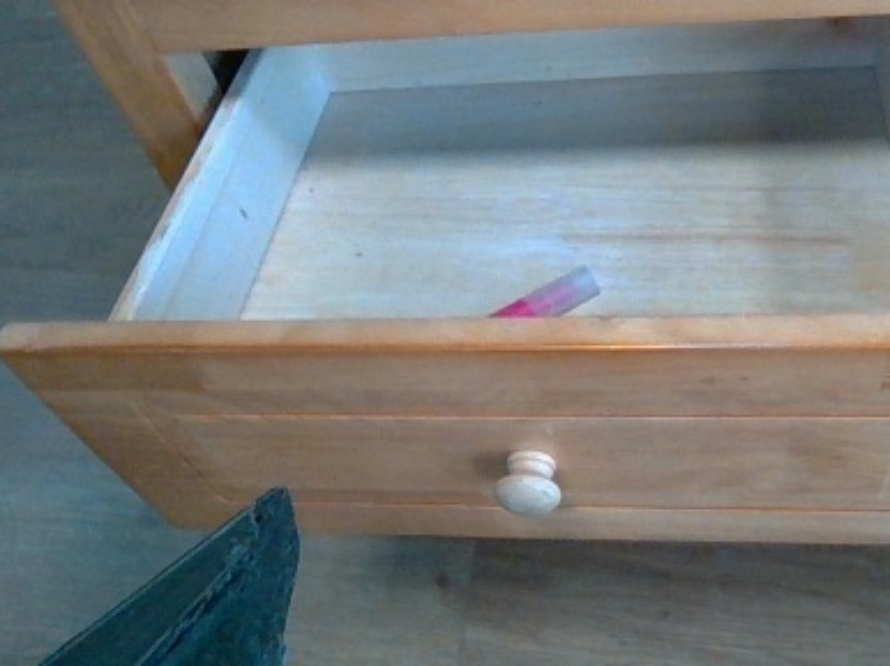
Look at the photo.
Before grasping the round knob near (526, 482), should you move the gripper right?
[a] Yes
[b] No
Answer: b
Before grasping the pink marker near (547, 296), should you move the gripper right?
[a] No
[b] Yes
Answer: a
Before grasping the open top drawer near (372, 217), should you move the gripper right?
[a] Yes
[b] No
Answer: b
